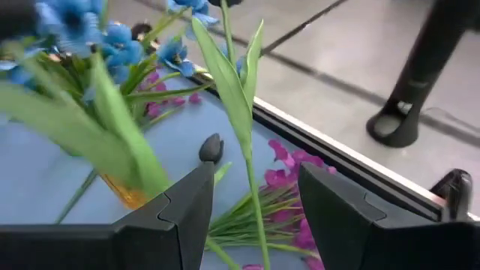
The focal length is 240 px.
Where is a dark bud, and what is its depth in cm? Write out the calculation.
Pixel: (211, 153)
Endpoints: (201, 146), (222, 149)
Span in the image = √((222 - 201)² + (149 - 146)²) = 21 px
Actual span ≈ 3.1 cm
Distance from the camera = focal length × actual span / span in the image = 240 × 3.1 / 21 = 35.4 cm
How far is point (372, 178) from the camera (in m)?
0.293
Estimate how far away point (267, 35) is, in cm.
217.3
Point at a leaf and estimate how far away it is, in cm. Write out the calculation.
Pixel: (222, 70)
Endpoints: (217, 88), (238, 79)
Span in the image = √((238 - 217)² + (88 - 79)²) = 23 px
Actual span ≈ 1.4 cm
Distance from the camera = focal length × actual span / span in the image = 240 × 1.4 / 23 = 14.6 cm
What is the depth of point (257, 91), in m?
1.715
